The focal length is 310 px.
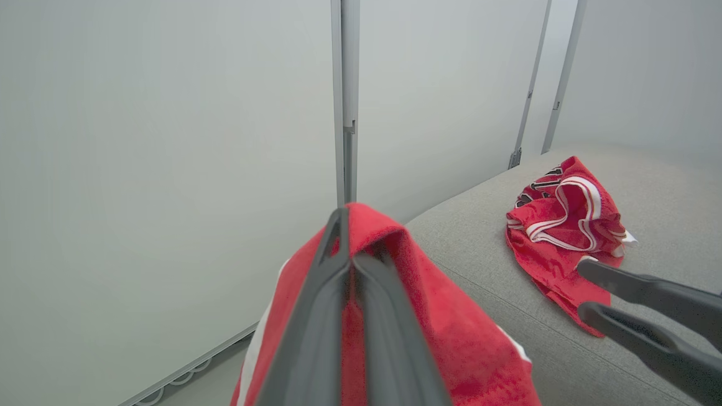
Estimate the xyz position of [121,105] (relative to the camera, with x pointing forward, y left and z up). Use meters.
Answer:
(0.405, 0.333, 0.136)

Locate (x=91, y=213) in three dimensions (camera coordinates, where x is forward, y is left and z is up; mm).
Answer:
(422, 388, -15)

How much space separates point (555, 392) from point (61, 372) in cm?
72.2

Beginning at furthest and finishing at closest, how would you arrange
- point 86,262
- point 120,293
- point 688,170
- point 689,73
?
point 689,73 > point 688,170 > point 120,293 > point 86,262

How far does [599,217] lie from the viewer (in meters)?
0.40

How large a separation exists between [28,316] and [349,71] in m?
0.69

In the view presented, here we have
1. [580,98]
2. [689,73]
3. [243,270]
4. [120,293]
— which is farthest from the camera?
[580,98]

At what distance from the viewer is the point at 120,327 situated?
1.641 ft

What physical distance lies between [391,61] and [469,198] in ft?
1.25

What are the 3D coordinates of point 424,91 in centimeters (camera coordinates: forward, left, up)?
(86.3, -18.0, 32.1)

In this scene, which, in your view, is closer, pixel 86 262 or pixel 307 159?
pixel 86 262

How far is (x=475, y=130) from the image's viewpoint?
3.780 ft

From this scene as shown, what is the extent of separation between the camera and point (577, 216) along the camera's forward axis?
0.45 m

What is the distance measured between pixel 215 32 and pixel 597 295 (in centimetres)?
65.7

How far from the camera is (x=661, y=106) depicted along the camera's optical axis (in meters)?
1.02

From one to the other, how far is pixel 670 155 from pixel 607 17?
0.57 m

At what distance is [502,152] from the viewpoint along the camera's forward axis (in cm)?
139.9

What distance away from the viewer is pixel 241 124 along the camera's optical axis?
1.757 ft

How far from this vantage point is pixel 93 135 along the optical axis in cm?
39.5

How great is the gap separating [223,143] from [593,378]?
621 millimetres

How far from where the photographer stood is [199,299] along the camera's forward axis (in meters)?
0.59

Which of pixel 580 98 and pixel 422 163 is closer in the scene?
pixel 422 163
